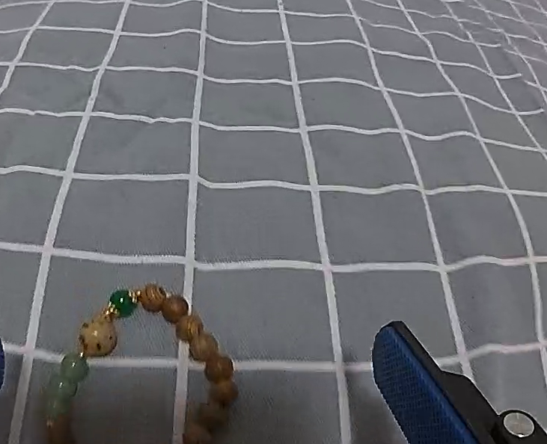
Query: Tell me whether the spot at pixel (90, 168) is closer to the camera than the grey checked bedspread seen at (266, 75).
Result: Yes
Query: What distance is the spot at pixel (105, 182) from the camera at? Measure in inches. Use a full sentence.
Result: The spot at pixel (105, 182) has a depth from the camera of 6.7 in.
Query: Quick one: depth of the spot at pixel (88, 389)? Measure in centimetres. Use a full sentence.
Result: The spot at pixel (88, 389) sits 12.3 cm from the camera.
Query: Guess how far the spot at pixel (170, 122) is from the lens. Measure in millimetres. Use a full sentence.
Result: The estimated depth of the spot at pixel (170, 122) from the camera is 196 mm.
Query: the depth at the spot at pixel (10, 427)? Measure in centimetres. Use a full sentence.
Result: From the lens, the spot at pixel (10, 427) is about 11.1 cm away.
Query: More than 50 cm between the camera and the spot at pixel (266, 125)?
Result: No
